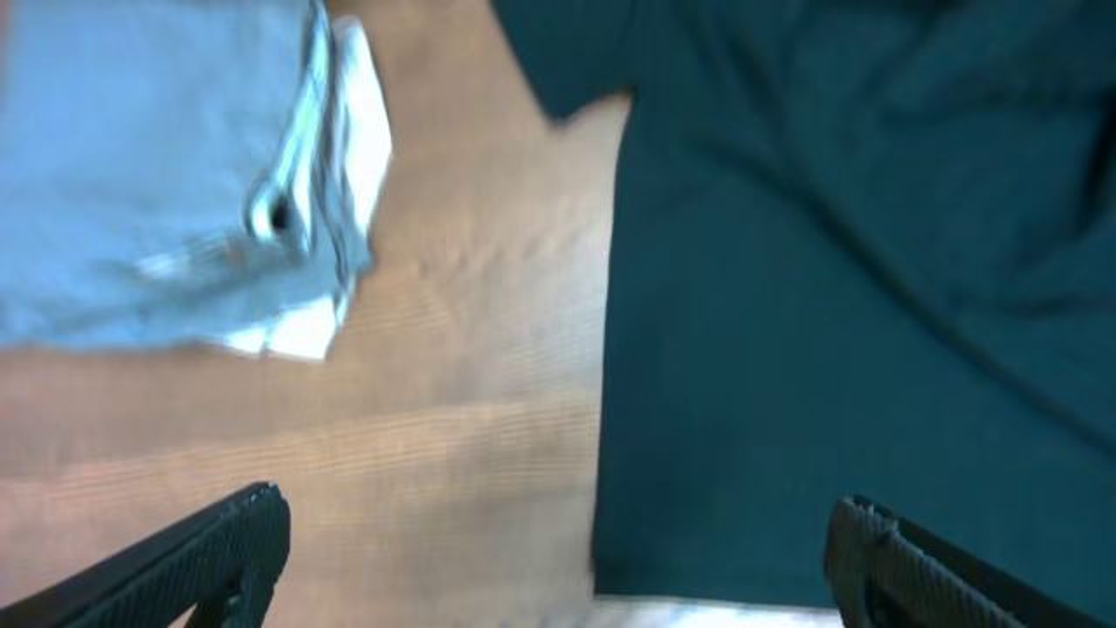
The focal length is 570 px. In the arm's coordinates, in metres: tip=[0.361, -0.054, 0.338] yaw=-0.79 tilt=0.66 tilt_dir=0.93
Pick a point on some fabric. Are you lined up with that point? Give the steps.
Fabric: pixel (862, 323)
Where the gripper would land, going straight down: (611, 446)
Offset right in the image ≈ 0.185 m
Offset up in the image ≈ 0.090 m
Image right, in the arm's axes = (cos(yaw), sin(yaw)) = (cos(-0.79), sin(-0.79)) = (0.704, -0.710)
Image up, in the arm's axes = (-sin(yaw), cos(yaw)) = (0.710, 0.704)
Move = offset right * image right + offset up * image up = 0.185 * (0.704, -0.710) + 0.090 * (0.710, 0.704) = (0.194, -0.068) m
Goal = tip + move = (0.361, -0.054) + (0.194, -0.068) = (0.555, -0.122) m
Distance to move = sqrt(0.194^2 + (-0.068)^2) = 0.206 m
Lined up (within 0.02 m)? 0.206 >= 0.02, so no
